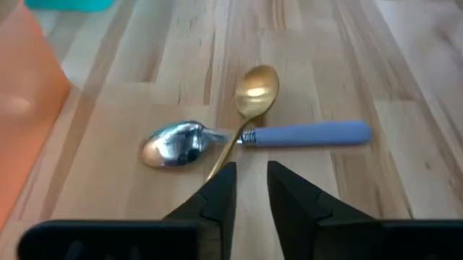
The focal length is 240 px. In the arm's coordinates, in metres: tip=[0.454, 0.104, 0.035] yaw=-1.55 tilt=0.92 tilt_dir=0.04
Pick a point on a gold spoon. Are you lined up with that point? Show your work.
Gold spoon: pixel (256, 92)
Spot straight below the gripper: (250, 201)
Offset right in the picture ~ 0.007 m
Offset up in the picture ~ 0.076 m
Picture right, in the arm's axes = (cos(yaw), sin(yaw)) = (cos(-1.55), sin(-1.55)) = (0.021, -1.000)
Picture up, in the arm's axes = (-sin(yaw), cos(yaw)) = (1.000, 0.021)
Move = offset right * picture right + offset up * picture up = 0.007 * (0.021, -1.000) + 0.076 * (1.000, 0.021) = (0.076, -0.005) m
Goal = tip + move = (0.454, 0.104) + (0.076, -0.005) = (0.530, 0.099) m
Length of the move = sqrt(0.076**2 + (-0.005)**2) = 0.076 m
Lined up (within 0.02 m)? 0.076 >= 0.02, so no
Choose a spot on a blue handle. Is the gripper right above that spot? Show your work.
Blue handle: pixel (349, 133)
Spot straight below the gripper: (250, 201)
Offset right in the picture ~ 0.071 m
Offset up in the picture ~ 0.046 m
Picture right, in the arm's axes = (cos(yaw), sin(yaw)) = (cos(-1.55), sin(-1.55)) = (0.021, -1.000)
Picture up, in the arm's axes = (-sin(yaw), cos(yaw)) = (1.000, 0.021)
Move = offset right * picture right + offset up * picture up = 0.071 * (0.021, -1.000) + 0.046 * (1.000, 0.021) = (0.047, -0.070) m
Goal = tip + move = (0.454, 0.104) + (0.047, -0.070) = (0.501, 0.034) m
Length of the move = sqrt(0.047**2 + (-0.070)**2) = 0.084 m
Lined up (within 0.02 m)? 0.084 >= 0.02, so no
